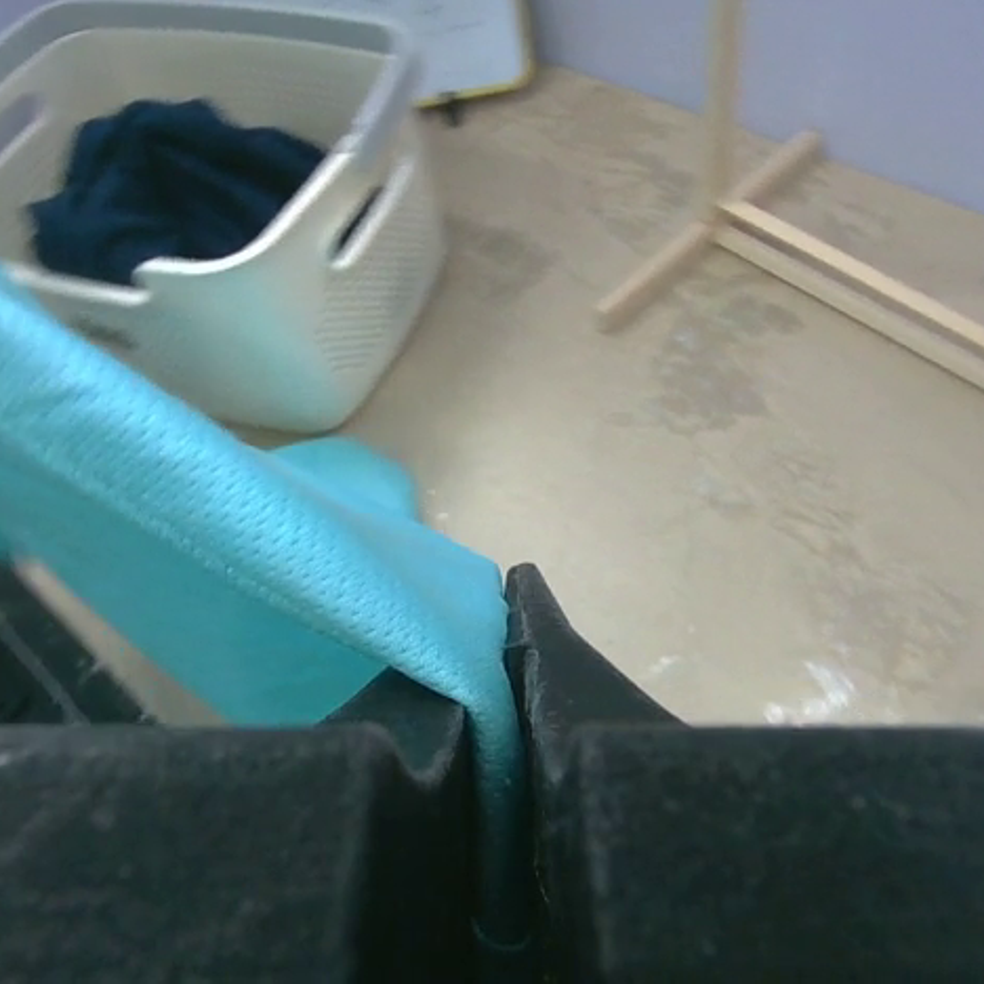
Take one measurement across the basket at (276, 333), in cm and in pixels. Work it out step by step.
Actual span ≈ 40.6 cm
Edges: (9, 31), (424, 302)
Span in pixels = √((424 − 9)² + (302 − 31)²) = 496 px
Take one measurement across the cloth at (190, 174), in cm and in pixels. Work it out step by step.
Actual span ≈ 19.3 cm
Edges: (35, 221), (305, 141)
Span in pixels = √((305 − 35)² + (221 − 141)²) = 282 px
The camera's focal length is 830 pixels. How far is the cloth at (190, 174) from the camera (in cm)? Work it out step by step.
Depth = focal length × actual span / span in pixels = 830 × 19.3 / 282 = 56.8 cm
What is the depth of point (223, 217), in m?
0.57
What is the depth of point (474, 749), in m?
0.07
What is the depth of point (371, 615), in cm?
9.3
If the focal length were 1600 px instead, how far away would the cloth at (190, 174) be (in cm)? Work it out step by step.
Depth = focal length × actual span / span in pixels = 1600 × 19.3 / 282 = 109.5 cm
